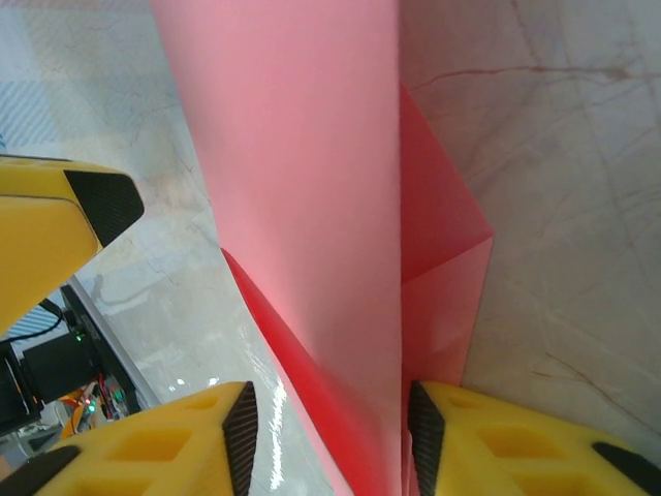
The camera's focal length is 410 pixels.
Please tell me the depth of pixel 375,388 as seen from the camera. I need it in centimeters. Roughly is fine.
10 cm

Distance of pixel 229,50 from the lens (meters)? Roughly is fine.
0.10 m

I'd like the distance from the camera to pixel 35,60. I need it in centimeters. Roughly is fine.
26 cm

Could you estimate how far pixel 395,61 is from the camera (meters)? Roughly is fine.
0.07 m

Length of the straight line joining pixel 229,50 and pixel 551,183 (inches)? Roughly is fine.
3 in

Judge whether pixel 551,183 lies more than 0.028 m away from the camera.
yes

